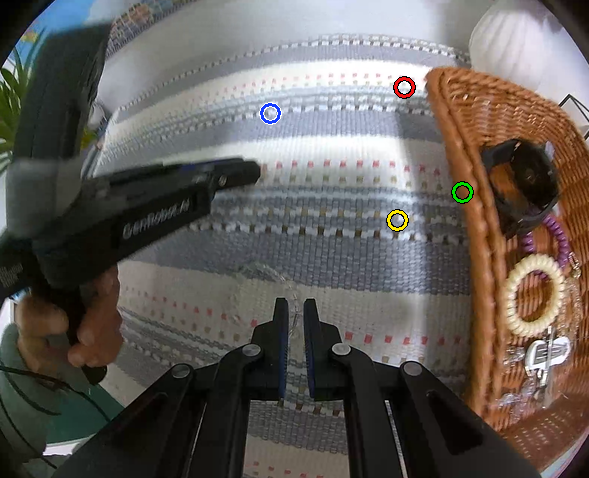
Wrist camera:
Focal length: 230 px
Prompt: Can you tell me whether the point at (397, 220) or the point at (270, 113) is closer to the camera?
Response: the point at (397, 220)

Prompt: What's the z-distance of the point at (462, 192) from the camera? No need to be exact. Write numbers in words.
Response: eighty-four millimetres

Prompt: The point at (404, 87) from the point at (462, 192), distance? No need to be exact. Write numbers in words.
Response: one hundred sixty-six millimetres

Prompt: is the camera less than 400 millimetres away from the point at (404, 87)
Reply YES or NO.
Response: YES

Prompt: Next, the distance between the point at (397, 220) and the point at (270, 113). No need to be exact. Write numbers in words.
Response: one hundred fifty-nine millimetres

